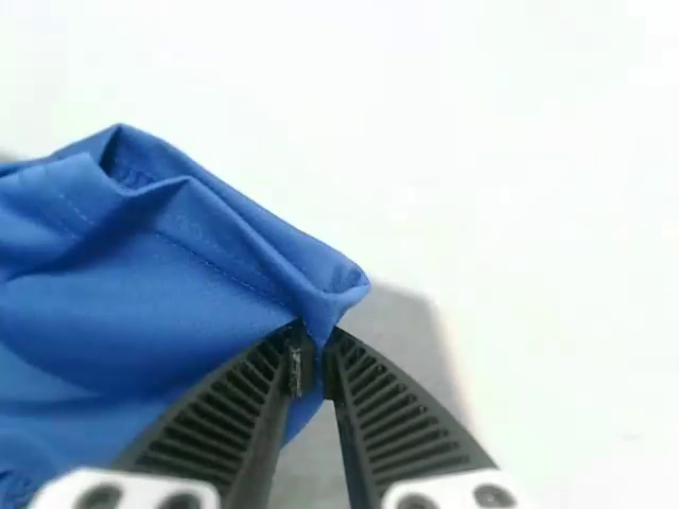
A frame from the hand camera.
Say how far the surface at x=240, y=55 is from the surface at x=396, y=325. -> 16.3 inches.
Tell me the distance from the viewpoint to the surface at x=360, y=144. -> 22.7 inches.
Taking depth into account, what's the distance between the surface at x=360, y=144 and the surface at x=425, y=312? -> 12.1 inches.
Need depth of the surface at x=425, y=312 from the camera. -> 29.8 inches.
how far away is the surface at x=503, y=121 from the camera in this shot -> 23.2 inches.
